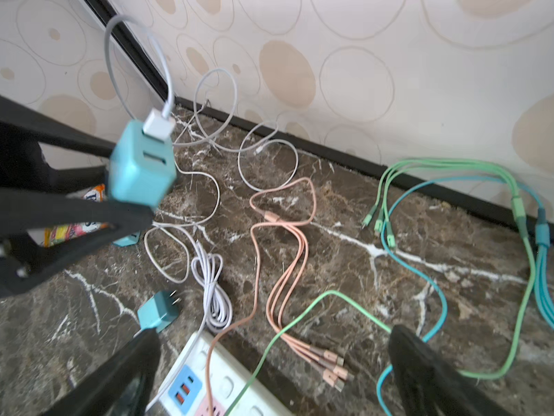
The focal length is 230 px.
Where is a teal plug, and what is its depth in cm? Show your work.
Position in the image: (158, 312)
Edge pixels: (149, 299), (169, 324)
Size in the image = √((169 − 149)² + (324 − 299)²) = 32 px
Real size ≈ 4.5 cm
Depth = focal length × real size ÷ size in the image = 230 × 4.5 ÷ 32 = 32.3 cm
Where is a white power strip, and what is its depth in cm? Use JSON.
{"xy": [183, 400], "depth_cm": 26.3}
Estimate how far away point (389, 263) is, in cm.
28.9
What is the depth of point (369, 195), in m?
0.337
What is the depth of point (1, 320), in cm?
44.6
